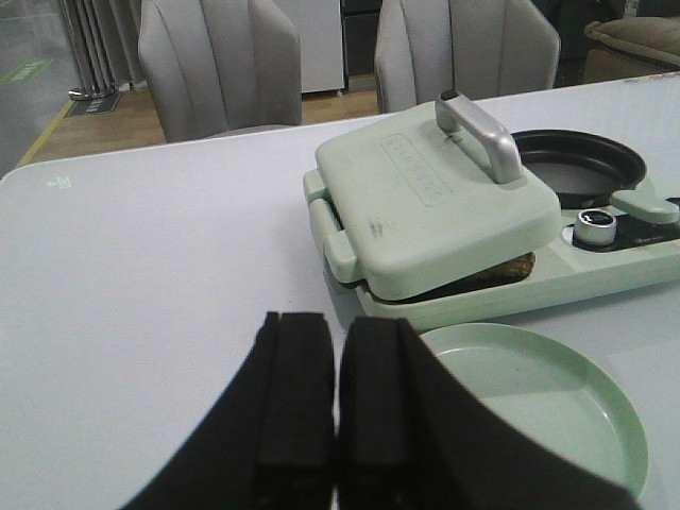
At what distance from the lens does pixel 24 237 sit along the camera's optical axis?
65.9 centimetres

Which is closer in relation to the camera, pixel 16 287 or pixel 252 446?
pixel 252 446

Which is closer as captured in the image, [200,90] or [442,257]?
[442,257]

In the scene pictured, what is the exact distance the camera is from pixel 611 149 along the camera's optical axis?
595 mm

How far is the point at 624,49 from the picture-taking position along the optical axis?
5.381 feet

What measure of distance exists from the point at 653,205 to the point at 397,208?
21.4 centimetres

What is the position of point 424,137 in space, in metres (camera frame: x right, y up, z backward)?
(0.085, 0.095, -0.530)

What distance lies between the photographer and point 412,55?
1.354 meters

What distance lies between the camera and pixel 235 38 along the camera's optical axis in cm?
163.1

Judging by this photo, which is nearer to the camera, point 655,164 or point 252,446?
point 252,446

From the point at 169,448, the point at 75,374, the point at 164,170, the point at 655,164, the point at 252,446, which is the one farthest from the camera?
the point at 164,170

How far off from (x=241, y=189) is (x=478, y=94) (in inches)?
35.96

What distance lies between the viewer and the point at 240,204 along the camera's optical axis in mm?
696

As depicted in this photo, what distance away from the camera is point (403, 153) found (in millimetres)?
518

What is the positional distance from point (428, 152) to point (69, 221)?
0.479 meters

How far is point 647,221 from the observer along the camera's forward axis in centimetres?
44.0

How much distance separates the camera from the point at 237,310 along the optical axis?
1.679 ft

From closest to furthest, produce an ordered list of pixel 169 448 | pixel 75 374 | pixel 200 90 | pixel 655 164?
pixel 169 448, pixel 75 374, pixel 655 164, pixel 200 90

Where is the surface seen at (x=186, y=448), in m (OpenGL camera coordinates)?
(-0.021, -0.029, -0.071)

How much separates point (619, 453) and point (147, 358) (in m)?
0.377

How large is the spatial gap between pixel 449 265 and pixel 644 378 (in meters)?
0.178

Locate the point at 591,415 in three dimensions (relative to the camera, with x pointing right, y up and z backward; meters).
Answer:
(0.180, -0.133, -0.378)

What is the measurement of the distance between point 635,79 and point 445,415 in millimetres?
1153
